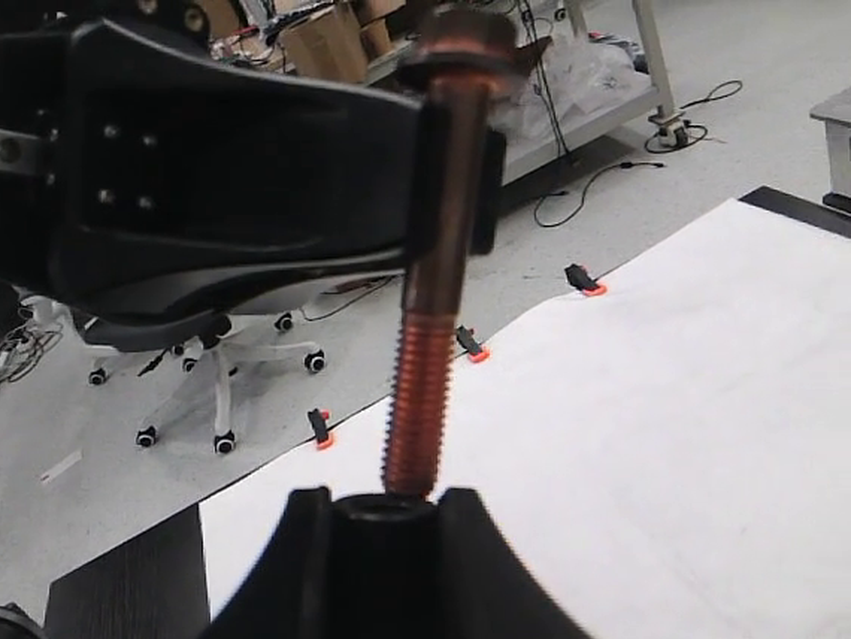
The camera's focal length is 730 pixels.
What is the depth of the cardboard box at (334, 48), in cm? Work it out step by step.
Real size ~ 20.5 cm
Edges: (296, 65), (359, 38)
Size in the image = sqrt((359 - 296)**2 + (65 - 38)**2) = 69 px
Distance = focal length * real size / size in the image = 730 * 20.5 / 69 = 216.9 cm
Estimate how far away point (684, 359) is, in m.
0.585
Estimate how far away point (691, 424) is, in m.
0.529
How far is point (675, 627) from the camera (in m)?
0.419
